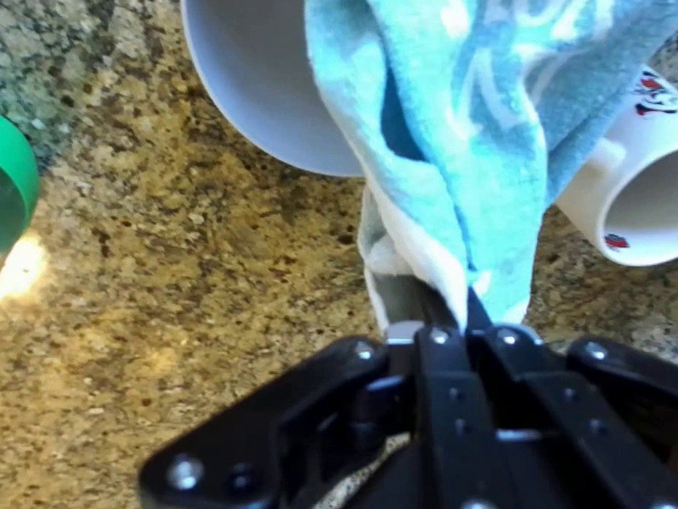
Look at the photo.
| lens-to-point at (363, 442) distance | 122 millimetres |
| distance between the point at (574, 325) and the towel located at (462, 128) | 439 millimetres |
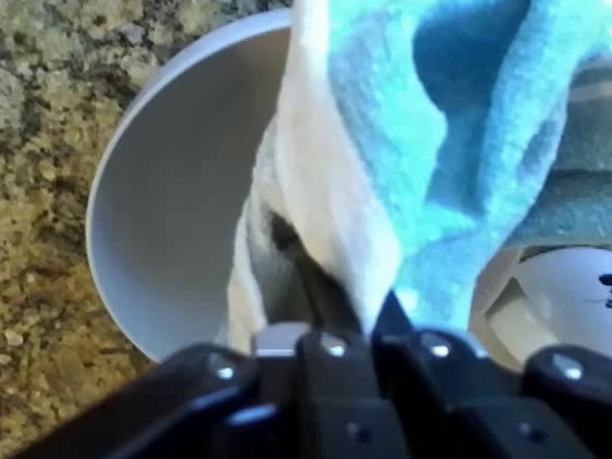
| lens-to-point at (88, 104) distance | 326 millimetres |
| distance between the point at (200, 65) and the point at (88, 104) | 71 millimetres |
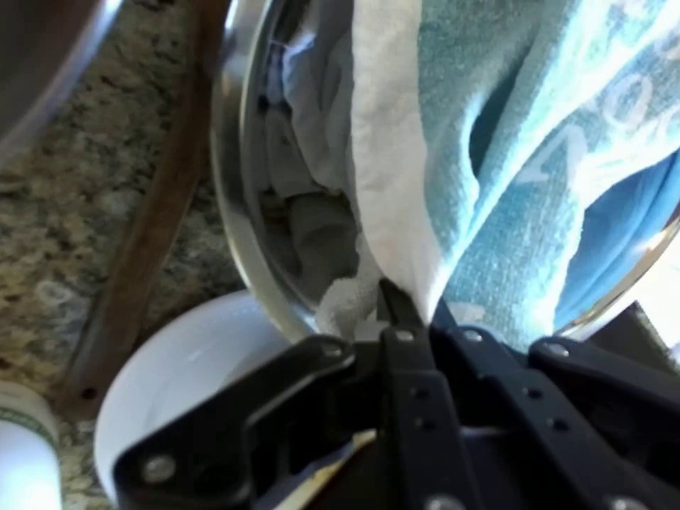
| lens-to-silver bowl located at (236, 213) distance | 172 millimetres |
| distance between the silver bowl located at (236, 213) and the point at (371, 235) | 47 millimetres |
